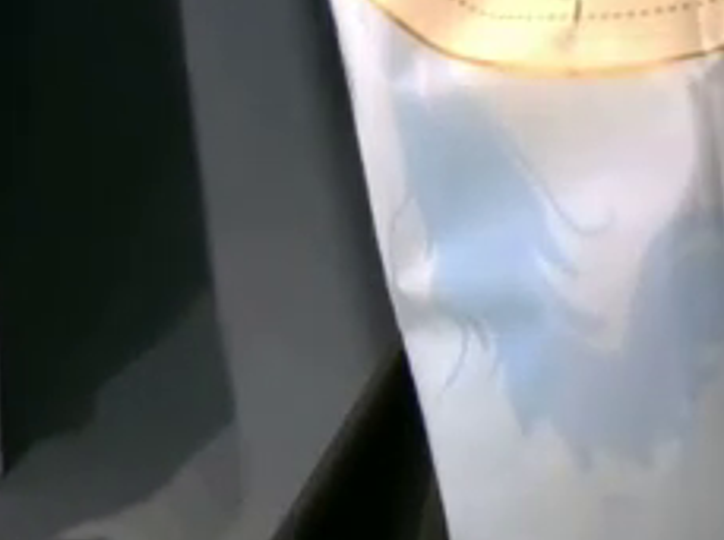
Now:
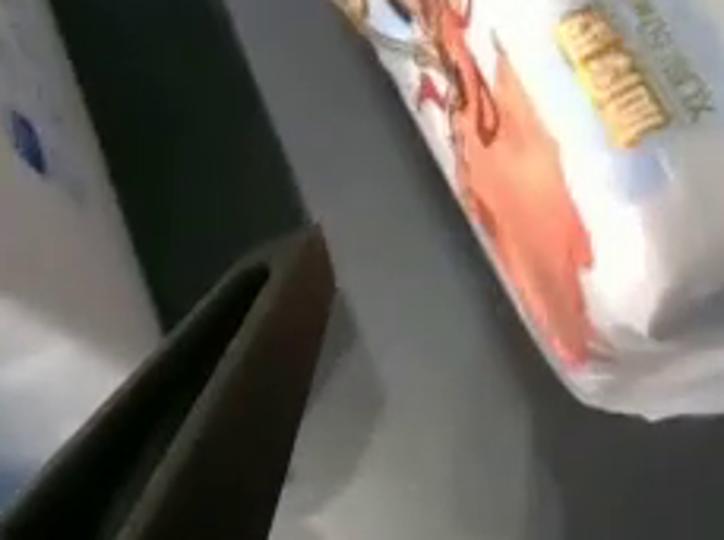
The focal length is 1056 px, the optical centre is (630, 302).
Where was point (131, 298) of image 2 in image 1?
out of view
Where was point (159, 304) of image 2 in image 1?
[1, 321]
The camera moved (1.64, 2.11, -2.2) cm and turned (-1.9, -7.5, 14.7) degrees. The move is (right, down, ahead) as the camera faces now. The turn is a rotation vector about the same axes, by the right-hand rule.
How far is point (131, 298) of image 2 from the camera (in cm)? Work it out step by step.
Same point in image 1: out of view, so can't triangulate
Depth ≈ 18.8 cm
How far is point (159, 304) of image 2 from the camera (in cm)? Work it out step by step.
Same point in image 1: (1, 321)
Lens distortion: small
Without the rotation = (1, 321) rotated by (1.9, 7.5, -14.7) degrees = (194, 418)
Shift in y = 418 - 304 = 114 px
Pixels from centre = 418 - 302 = 116 px
Depth = (focal length × move down - pixels from centre × move ahead) / shift = (1056 × 2.11 - 116 × (-2.2)) / 114 = (2228.16 - (-255.2)) / 114 = 2483.36 / 114 = 21.8 cm
